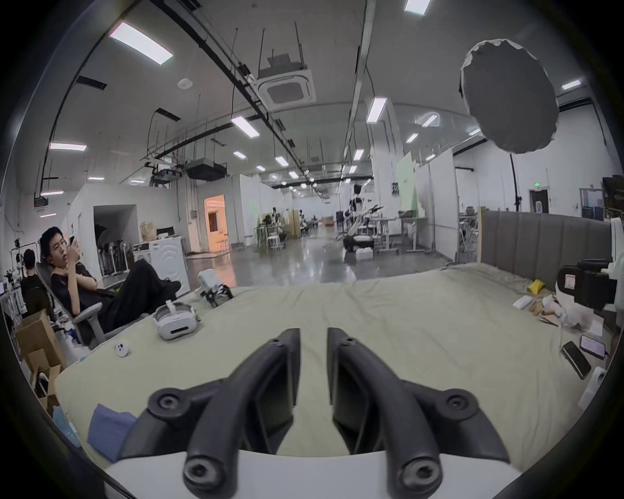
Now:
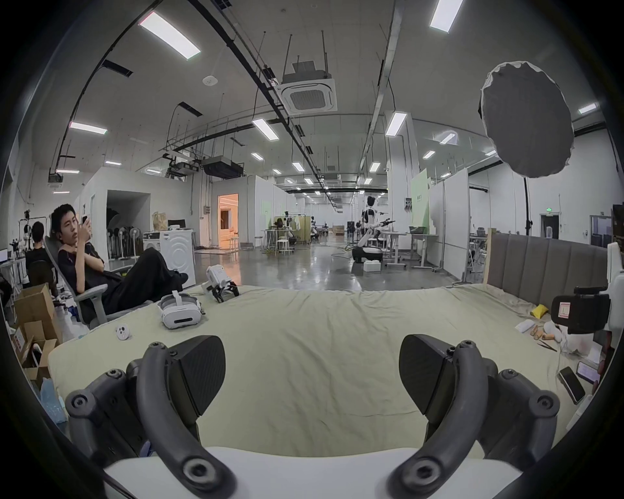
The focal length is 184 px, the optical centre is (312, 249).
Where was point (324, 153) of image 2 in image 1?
[307, 145]
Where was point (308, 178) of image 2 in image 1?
[293, 172]
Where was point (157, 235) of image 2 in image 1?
[146, 246]
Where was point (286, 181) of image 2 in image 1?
[270, 176]
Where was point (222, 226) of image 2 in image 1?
[211, 229]
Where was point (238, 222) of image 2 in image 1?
[226, 223]
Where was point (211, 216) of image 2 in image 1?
[199, 220]
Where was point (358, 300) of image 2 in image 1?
[353, 291]
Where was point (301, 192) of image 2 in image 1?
[287, 186]
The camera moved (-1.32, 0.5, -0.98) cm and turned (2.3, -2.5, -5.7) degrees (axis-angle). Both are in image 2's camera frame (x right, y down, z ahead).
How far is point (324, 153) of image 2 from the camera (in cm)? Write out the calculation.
Match in image 1: (307, 145)
Lens distortion: too large to triangulate
Depth ≈ 713.3 cm
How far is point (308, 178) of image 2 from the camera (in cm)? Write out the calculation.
Match in image 1: (293, 172)
Lens distortion: small
Without the rotation = (293, 172) rotated by (-2.3, 2.5, 5.7) degrees = (309, 180)
Parallax in y = 180 - 178 = 2 px, too small to triangulate
Depth ≈ 721.7 cm
